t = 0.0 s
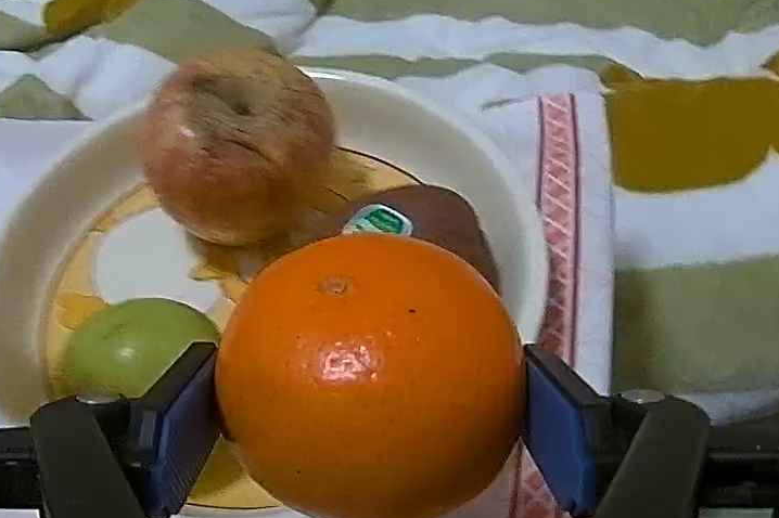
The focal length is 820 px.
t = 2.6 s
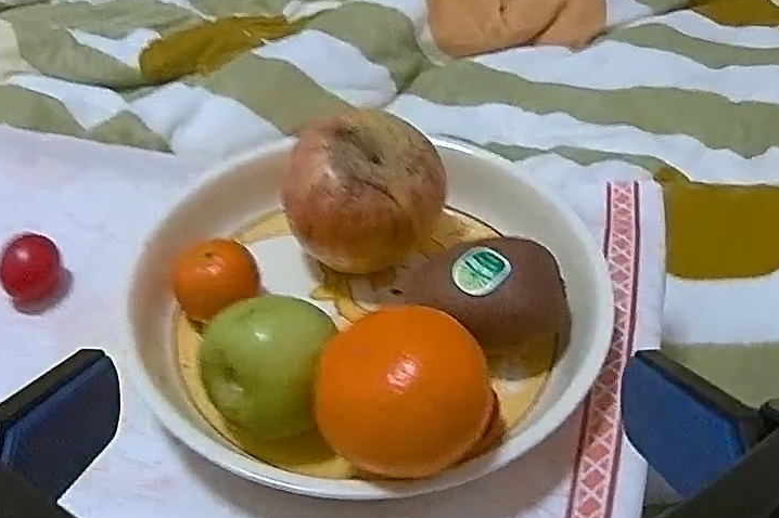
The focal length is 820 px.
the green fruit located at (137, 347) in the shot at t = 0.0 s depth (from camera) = 22 cm
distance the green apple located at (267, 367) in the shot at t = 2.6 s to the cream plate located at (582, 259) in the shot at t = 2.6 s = 14 cm
